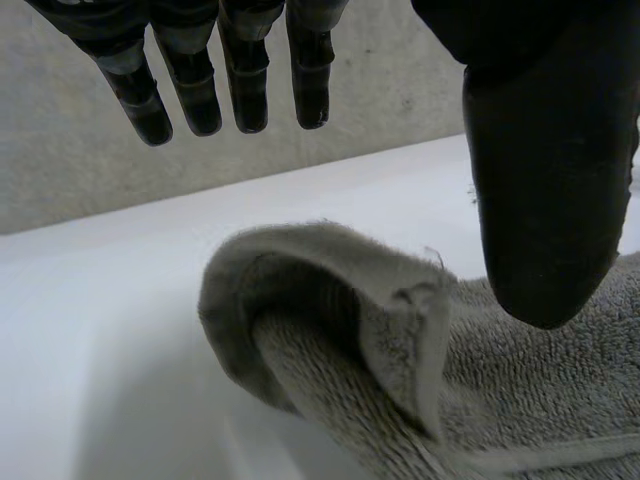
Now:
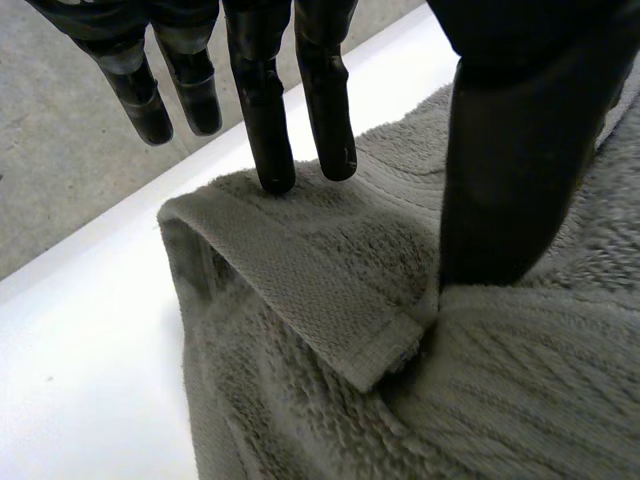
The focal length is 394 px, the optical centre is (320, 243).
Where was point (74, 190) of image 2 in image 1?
[208, 159]
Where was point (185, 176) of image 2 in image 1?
[302, 186]
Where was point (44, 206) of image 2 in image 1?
[181, 163]
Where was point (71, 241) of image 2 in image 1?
[191, 201]
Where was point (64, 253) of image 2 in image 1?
[185, 210]
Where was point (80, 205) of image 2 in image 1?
[207, 173]
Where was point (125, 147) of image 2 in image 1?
[262, 141]
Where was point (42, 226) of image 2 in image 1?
[172, 178]
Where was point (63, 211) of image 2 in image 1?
[192, 173]
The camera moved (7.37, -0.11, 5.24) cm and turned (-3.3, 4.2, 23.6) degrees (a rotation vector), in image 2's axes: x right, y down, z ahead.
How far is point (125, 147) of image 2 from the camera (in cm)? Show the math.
Match in image 1: (262, 141)
Lens distortion: small
Without the rotation = (262, 141) rotated by (3.3, -4.2, -23.6) degrees = (190, 154)
Parallax in x = 190 - 125 = 65 px
Pixels from centre = 190 - 320 = -130 px
Depth = (focal length · move right - pixels from centre · move ahead) / parallax = (394 · 7.37 - (-130) · 5.24) / 65 = (2903.78 - (-681.2)) / 65 = 3584.98 / 65 = 55.2 cm
